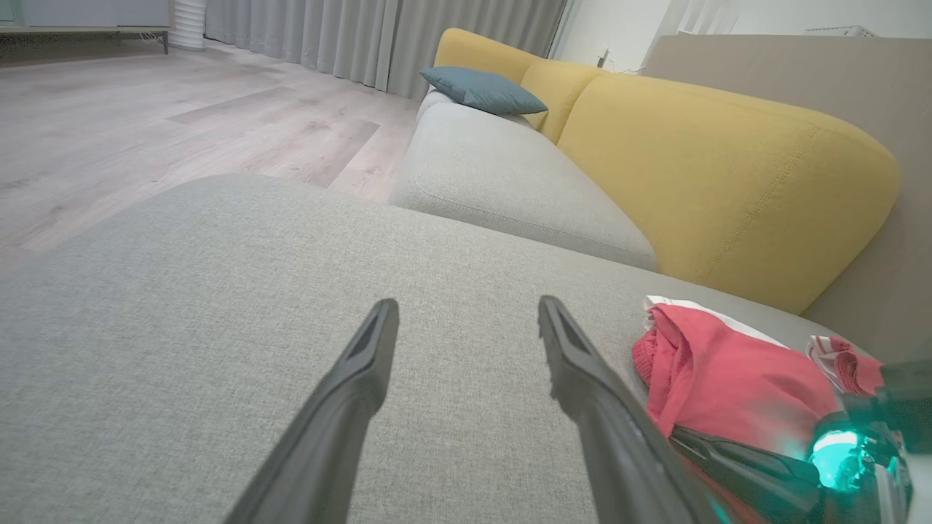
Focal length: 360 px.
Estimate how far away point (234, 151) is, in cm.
131.7
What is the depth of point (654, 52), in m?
1.605
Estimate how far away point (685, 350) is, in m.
0.259
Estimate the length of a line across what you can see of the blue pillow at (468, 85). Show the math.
Actual span ≈ 65.8 cm
Endpoints: (422, 71), (547, 110)
Apparent span = √((547 − 422)² + (110 − 71)²) = 131 px
